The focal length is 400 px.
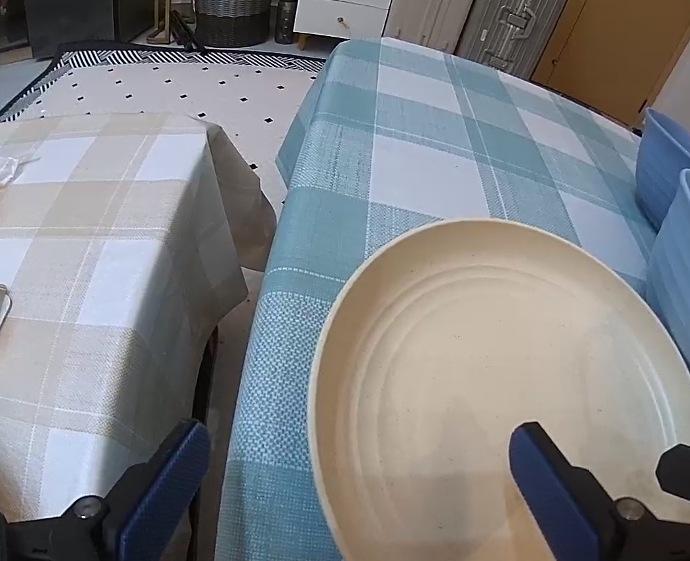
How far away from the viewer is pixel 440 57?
526 mm

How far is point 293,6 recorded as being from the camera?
167.8 centimetres

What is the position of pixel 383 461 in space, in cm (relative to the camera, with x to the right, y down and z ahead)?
(1.6, 7.6, 15.6)

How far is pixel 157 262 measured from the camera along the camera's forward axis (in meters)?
0.343

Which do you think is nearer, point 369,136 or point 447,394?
point 447,394

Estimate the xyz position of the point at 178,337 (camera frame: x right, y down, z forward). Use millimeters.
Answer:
(-178, 59, 402)

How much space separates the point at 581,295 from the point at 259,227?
564 millimetres

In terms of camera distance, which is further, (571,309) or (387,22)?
(387,22)

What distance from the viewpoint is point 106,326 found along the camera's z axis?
289 mm

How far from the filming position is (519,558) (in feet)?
0.443

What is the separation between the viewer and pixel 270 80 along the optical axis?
61.44 inches

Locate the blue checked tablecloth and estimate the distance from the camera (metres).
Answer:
(421, 149), 0.331 metres

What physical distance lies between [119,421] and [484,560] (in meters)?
0.261

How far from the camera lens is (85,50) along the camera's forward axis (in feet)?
5.099

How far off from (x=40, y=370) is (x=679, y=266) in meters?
0.473

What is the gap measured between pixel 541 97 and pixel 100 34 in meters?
2.111

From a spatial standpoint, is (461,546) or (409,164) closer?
(461,546)

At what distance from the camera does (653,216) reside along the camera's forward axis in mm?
360
